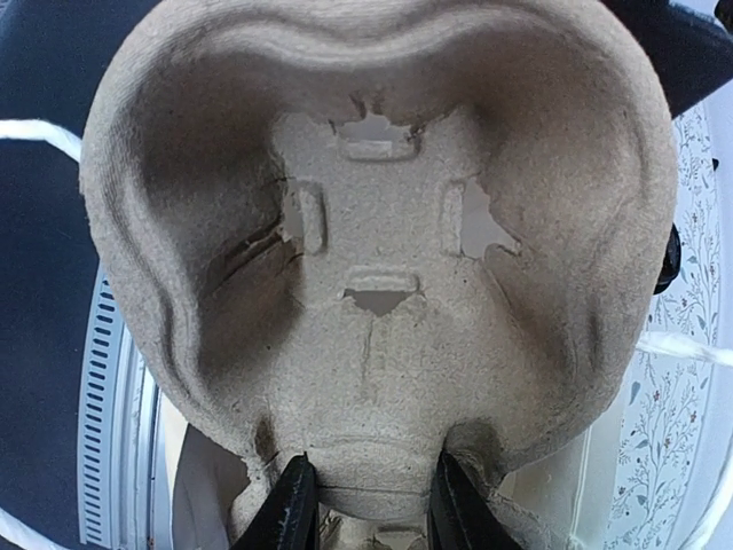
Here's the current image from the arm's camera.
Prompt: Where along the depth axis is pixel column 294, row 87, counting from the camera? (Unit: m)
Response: 0.068 meters

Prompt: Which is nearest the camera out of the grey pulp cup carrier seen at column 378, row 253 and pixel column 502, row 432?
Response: pixel column 502, row 432

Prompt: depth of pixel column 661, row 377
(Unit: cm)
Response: 42.1 centimeters

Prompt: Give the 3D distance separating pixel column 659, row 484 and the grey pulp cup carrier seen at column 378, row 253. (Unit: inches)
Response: 24.4 inches

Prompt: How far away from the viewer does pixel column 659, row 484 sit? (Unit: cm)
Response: 41.1 centimeters

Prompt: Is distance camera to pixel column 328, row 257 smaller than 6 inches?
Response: yes

